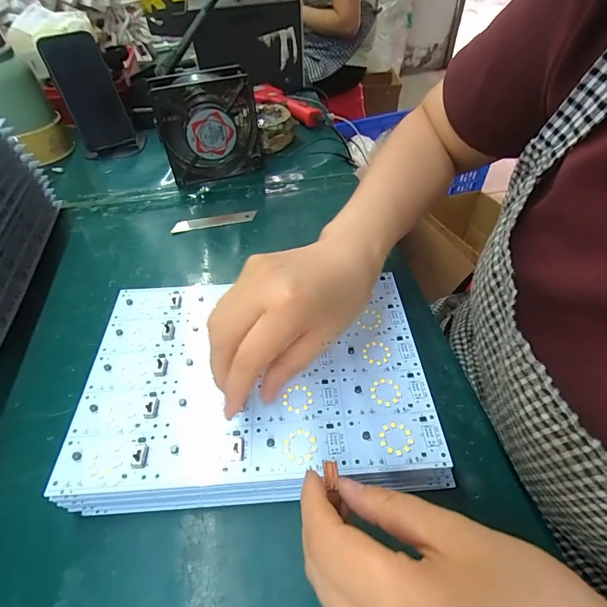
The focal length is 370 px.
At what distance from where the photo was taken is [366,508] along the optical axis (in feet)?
0.54

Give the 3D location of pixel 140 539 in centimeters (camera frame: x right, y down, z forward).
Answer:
(-10.0, 14.5, 22.5)

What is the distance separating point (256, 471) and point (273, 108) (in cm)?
52.8

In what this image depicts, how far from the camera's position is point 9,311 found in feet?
1.13

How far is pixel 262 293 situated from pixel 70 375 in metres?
0.21

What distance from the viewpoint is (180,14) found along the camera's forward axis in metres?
0.56

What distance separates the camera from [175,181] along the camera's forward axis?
481 mm

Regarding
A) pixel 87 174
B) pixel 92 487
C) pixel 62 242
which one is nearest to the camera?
pixel 92 487

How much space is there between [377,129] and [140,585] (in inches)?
60.84

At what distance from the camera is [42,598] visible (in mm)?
207

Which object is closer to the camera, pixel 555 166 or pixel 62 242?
pixel 555 166

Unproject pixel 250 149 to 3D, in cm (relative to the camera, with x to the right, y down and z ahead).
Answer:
(-7.1, -20.6, 49.1)

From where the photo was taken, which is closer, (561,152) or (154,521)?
(561,152)

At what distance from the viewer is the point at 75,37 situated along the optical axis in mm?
500

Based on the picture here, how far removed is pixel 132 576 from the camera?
0.21 metres

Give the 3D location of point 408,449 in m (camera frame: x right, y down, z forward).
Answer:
(0.065, 0.089, 0.225)

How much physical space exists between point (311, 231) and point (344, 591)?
34.6 centimetres

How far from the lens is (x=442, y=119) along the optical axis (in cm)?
32.5

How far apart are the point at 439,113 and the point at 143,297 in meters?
0.31

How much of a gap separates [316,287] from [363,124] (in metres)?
1.38

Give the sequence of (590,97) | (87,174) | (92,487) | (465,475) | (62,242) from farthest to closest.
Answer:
(87,174), (62,242), (465,475), (92,487), (590,97)

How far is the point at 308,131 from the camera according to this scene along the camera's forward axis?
1.883 ft

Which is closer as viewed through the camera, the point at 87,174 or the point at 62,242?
the point at 62,242
